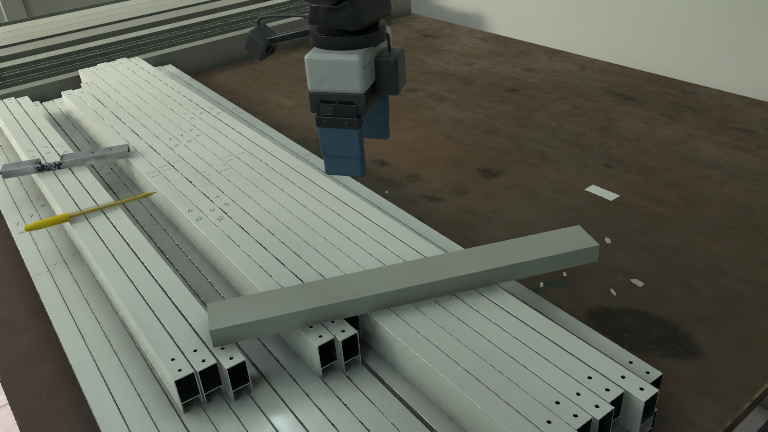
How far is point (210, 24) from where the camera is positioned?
163.0 cm

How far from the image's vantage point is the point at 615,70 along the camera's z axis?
4.443ft

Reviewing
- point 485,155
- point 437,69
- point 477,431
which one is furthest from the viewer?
point 437,69

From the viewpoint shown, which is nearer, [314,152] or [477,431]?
[477,431]

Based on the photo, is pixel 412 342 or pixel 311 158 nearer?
pixel 412 342

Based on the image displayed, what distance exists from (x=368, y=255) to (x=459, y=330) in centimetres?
15.0

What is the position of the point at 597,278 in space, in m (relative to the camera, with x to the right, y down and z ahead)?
(0.248, 0.072, 0.773)

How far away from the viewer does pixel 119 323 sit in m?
0.69

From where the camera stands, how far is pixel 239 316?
1.957ft

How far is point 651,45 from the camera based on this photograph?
1529mm

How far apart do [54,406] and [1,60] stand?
108.4cm

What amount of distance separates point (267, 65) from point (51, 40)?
502 mm

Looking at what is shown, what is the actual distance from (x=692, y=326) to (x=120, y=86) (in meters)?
1.02

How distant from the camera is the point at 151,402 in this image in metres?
0.59

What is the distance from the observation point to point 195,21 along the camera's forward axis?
165.2 cm

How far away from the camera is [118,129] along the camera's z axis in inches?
41.06

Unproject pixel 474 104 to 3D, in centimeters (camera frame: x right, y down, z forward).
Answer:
(16.9, -20.9, 124.7)

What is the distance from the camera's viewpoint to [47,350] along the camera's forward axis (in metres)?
0.73

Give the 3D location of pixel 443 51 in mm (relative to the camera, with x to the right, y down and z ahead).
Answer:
(137, -378, 1531)

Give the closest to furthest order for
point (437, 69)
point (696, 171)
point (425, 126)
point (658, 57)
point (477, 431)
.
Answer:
1. point (477, 431)
2. point (696, 171)
3. point (425, 126)
4. point (437, 69)
5. point (658, 57)

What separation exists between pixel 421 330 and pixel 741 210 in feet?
1.75

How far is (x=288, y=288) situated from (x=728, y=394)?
1.372ft
